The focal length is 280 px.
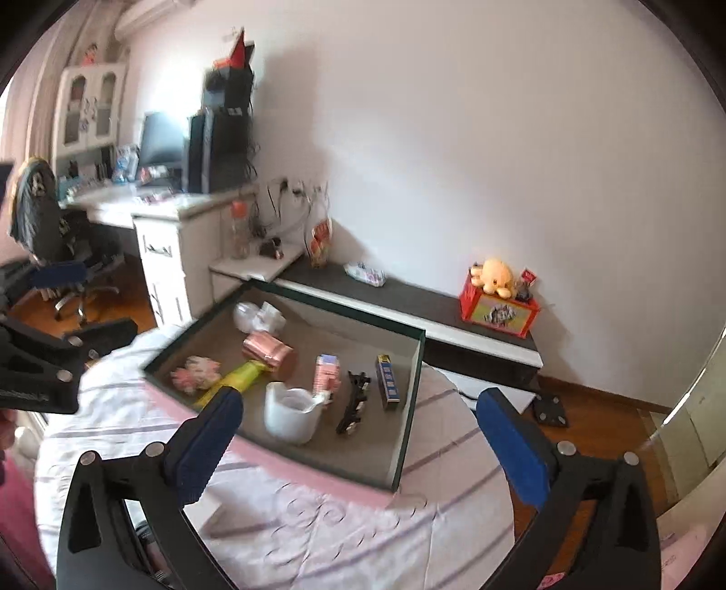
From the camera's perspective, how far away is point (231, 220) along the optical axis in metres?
1.083

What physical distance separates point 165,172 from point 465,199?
5.379 feet

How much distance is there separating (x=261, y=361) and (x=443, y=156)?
3.609 ft

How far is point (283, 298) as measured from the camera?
411 mm

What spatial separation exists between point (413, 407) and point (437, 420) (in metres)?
0.071

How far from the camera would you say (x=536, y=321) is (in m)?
1.261

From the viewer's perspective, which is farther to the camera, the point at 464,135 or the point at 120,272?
the point at 120,272

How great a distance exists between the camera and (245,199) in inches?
46.37

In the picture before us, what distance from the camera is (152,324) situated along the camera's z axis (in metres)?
1.276

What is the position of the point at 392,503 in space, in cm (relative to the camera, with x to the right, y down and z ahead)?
(3.3, 18.5, 22.2)

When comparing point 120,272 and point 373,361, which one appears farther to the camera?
point 120,272

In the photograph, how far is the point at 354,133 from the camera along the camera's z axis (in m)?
1.037

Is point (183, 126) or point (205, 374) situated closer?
point (205, 374)

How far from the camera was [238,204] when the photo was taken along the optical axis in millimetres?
1005

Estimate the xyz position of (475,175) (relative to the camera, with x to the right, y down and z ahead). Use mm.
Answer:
(498, -572, 1015)

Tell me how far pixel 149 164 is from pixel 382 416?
5.799 feet

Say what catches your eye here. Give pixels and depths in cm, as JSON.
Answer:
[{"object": "black hair clip", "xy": [354, 402], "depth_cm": 30.7}, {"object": "white cup", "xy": [293, 411], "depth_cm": 23.9}]

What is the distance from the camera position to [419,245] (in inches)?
48.45
